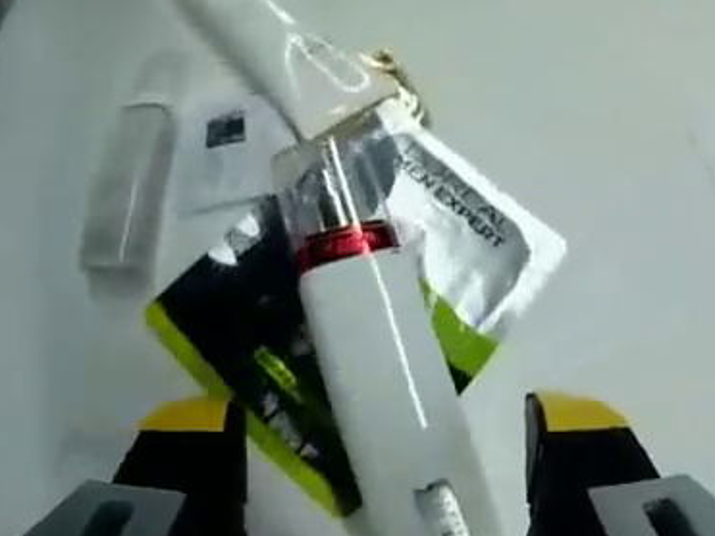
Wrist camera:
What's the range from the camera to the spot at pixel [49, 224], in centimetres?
17.5 cm
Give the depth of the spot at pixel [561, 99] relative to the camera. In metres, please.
0.223 m
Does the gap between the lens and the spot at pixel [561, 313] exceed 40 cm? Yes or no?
No
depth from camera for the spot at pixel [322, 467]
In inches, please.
5.8 in
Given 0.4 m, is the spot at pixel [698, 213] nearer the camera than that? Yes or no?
Yes
